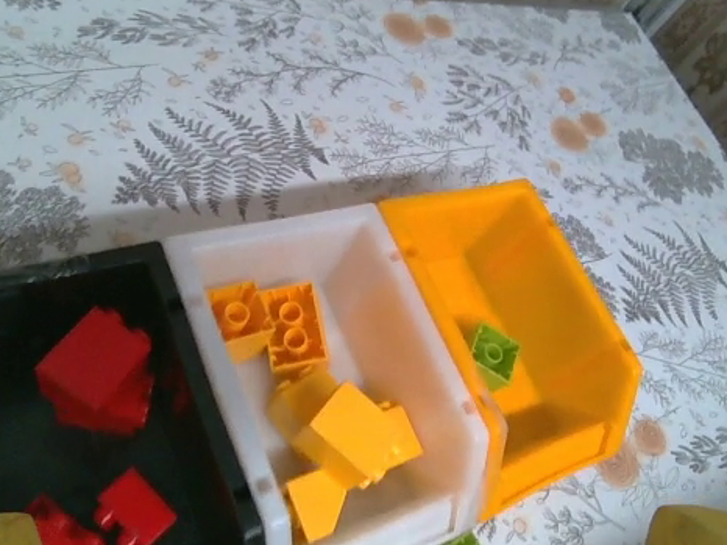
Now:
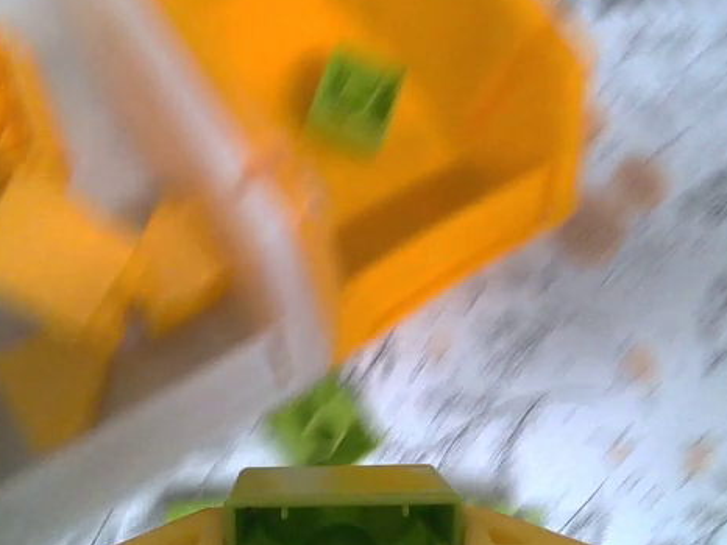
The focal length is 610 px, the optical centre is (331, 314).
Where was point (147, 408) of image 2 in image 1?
[384, 529]
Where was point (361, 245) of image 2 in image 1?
hidden
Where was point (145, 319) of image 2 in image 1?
hidden
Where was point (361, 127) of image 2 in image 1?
[497, 371]
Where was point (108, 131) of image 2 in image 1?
[338, 344]
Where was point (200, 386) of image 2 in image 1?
[411, 522]
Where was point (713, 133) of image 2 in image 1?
[696, 411]
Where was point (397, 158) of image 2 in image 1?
[504, 393]
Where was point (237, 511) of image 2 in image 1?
on the gripper
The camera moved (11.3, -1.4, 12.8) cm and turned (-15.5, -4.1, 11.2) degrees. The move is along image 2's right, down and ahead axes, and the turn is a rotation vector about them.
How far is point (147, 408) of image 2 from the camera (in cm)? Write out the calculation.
In image 1: (384, 529)
Lens distortion: small
With the camera's turn undone = (384, 529) rotated by (15.5, 4.1, -11.2) degrees = (448, 340)
Disparity in x = 448 − 147 = 301 px
Pixels from centre = 448 − 331 = 117 px
Depth = (focal length × move right − pixels from centre × move ahead) / disparity = (610 × 11.3 − 117 × 12.8) / 301 = (6893 − 1497.6) / 301 = 5395.4 / 301 = 17.9 cm
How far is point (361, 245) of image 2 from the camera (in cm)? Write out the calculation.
In image 1: hidden, so can't triangulate
Depth ≈ 24.9 cm
